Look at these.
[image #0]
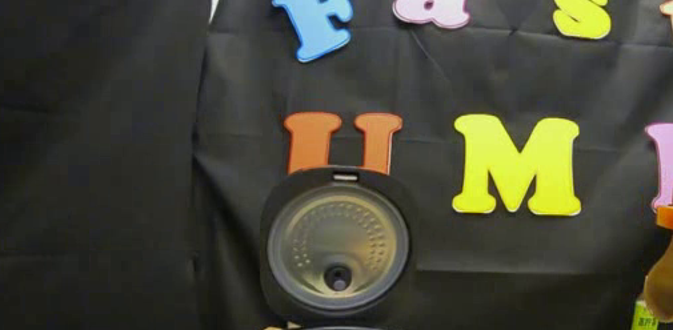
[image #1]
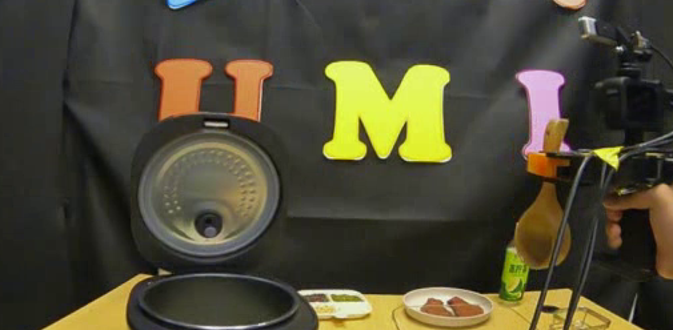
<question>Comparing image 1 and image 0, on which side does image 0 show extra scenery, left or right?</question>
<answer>left</answer>
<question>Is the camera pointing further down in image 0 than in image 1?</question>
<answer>no</answer>
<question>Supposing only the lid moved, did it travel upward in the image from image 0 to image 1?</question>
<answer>yes</answer>
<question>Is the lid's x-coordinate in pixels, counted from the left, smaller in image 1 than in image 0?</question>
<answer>yes</answer>
